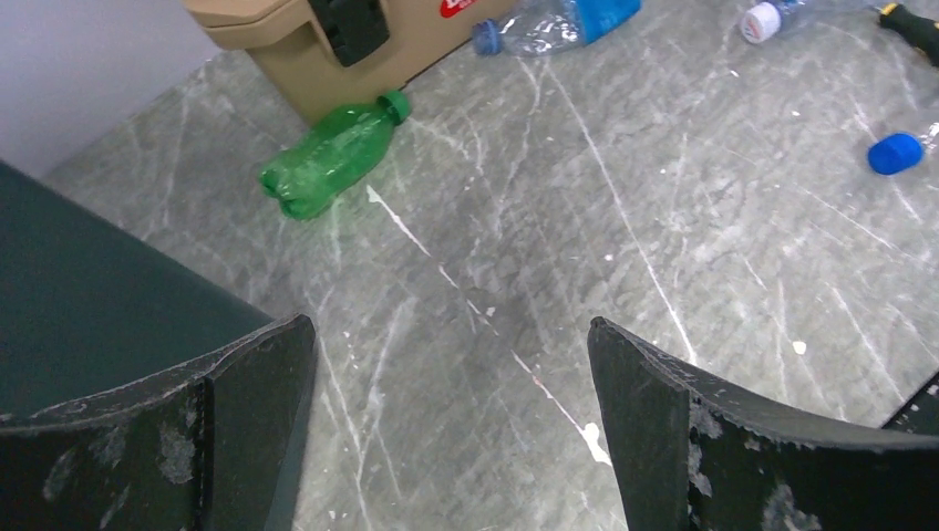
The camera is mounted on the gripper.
If a robot used the black-and-yellow tool handle's position as its estimate of where the crushed blue-labelled bottle near (549, 27) is, which way would that estimate be off in the image, right or left?
=> Right
Seen from the camera, does reaching the crushed blue-labelled bottle near (549, 27) from its right put the hand between the black-and-yellow tool handle and the crushed blue-labelled bottle near (549, 27)?
=> Yes
